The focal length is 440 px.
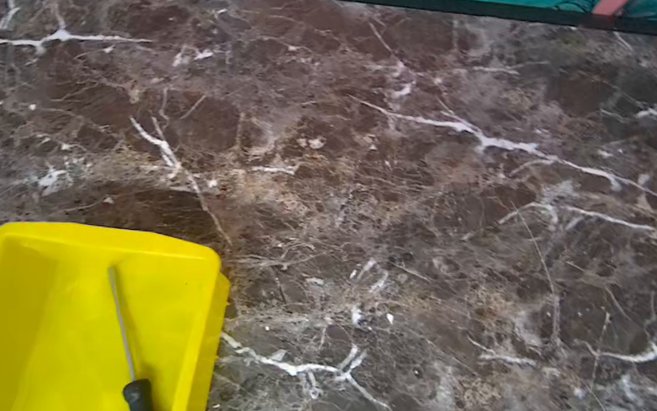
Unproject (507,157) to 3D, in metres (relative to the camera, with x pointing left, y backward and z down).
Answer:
(-0.181, -0.432, -0.045)

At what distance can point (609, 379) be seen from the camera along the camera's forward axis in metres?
0.36

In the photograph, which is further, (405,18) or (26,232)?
(405,18)

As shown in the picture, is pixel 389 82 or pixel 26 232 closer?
pixel 26 232

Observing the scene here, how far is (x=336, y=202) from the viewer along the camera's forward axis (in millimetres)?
426

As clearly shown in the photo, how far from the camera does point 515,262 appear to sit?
400 millimetres

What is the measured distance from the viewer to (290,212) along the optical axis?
42.5 cm

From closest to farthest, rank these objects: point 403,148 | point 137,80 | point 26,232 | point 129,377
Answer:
point 26,232 < point 129,377 < point 403,148 < point 137,80

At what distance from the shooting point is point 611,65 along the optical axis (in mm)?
460

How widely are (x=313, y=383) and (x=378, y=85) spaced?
0.28 m

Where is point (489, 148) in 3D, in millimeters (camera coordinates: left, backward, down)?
(-165, -436, -53)

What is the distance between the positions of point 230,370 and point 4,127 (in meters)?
0.34

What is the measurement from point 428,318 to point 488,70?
25.6 cm

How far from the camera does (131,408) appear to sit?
356mm

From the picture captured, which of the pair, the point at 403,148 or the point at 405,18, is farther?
the point at 405,18

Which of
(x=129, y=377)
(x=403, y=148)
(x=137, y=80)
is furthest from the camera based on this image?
(x=137, y=80)

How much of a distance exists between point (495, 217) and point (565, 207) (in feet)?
0.23

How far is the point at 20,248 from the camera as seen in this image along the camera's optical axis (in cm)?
36.4

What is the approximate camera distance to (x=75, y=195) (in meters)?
0.44

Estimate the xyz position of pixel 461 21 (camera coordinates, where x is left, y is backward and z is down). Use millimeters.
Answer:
(-151, -486, -193)

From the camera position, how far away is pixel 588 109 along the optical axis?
17.54 inches

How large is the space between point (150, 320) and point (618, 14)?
59.2 cm

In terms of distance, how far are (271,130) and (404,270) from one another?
188 mm
